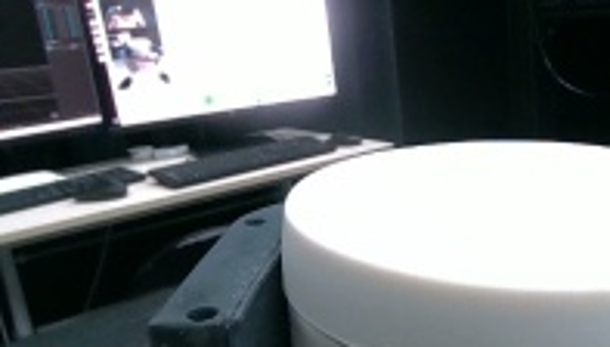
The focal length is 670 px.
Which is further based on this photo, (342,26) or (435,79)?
(342,26)

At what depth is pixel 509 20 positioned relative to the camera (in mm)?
1394

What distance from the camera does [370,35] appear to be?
215.2 centimetres

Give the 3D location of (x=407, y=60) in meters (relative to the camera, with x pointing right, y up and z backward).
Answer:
(0.209, 0.228, -1.358)

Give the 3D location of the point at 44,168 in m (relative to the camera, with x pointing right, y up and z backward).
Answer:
(-0.602, 0.007, -1.745)

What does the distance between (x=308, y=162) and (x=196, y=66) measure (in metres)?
0.432

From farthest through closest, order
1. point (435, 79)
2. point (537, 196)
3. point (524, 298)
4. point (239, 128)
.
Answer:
point (239, 128)
point (435, 79)
point (537, 196)
point (524, 298)

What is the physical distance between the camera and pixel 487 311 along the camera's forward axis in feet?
0.191

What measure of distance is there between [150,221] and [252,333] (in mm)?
1694

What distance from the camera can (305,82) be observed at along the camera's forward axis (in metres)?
1.874

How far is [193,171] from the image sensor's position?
1.507 m

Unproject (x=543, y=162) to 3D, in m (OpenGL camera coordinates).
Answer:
(0.034, 0.002, -0.093)

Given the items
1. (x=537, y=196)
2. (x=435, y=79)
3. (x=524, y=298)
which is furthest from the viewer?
(x=435, y=79)

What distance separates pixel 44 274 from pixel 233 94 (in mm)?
617

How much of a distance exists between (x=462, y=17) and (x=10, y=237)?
94.6 centimetres

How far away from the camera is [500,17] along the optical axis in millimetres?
1409

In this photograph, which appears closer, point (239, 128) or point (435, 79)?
point (435, 79)

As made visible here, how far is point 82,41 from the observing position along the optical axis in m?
1.676

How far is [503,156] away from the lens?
3.92 inches

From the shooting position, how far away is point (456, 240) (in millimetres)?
67

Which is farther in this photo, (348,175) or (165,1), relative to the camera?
(165,1)

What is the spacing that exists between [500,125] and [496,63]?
13.6 cm

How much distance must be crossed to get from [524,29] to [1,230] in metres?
1.063
